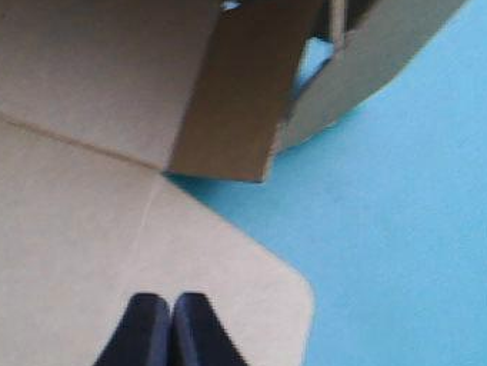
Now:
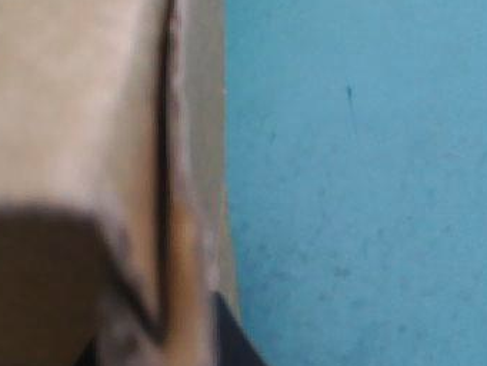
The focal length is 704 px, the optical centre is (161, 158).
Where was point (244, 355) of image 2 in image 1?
on the gripper
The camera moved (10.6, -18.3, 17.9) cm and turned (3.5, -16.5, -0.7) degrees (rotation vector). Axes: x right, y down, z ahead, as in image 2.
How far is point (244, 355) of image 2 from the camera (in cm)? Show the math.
Same point in image 1: it moves with the camera, so can't triangulate
Depth by eye ≈ 9.6 cm
